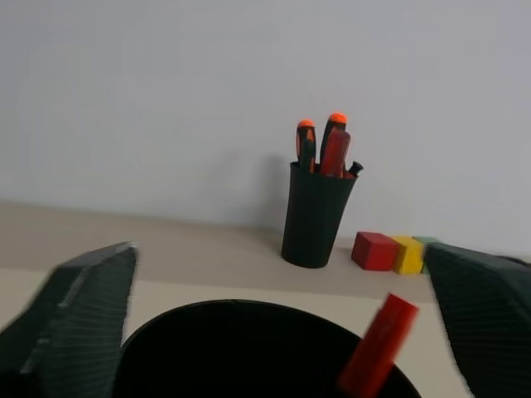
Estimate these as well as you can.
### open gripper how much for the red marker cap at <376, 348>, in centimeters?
The red marker cap at <376, 348> measures 1.2cm across.

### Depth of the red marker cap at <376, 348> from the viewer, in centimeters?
The red marker cap at <376, 348> is at a depth of 12.9cm.

